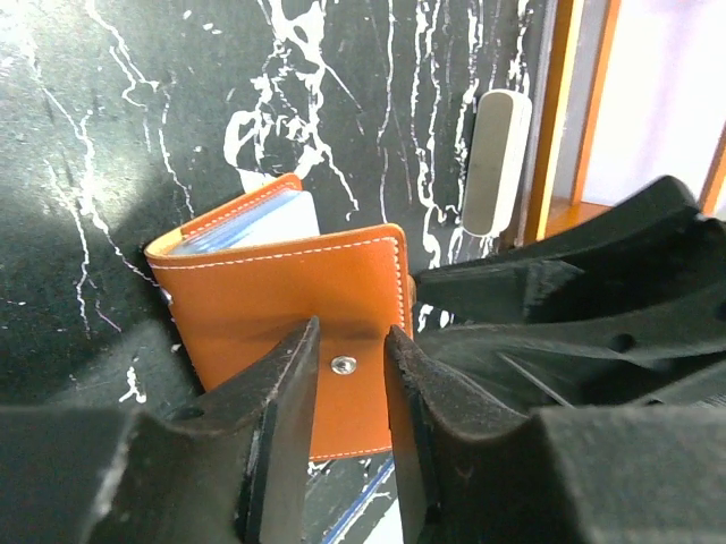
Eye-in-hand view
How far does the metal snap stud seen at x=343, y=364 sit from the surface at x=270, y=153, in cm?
About 8.8 centimeters
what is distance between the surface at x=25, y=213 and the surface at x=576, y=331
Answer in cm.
About 18.4 centimeters
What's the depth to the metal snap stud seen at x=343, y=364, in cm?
About 15.9 centimeters
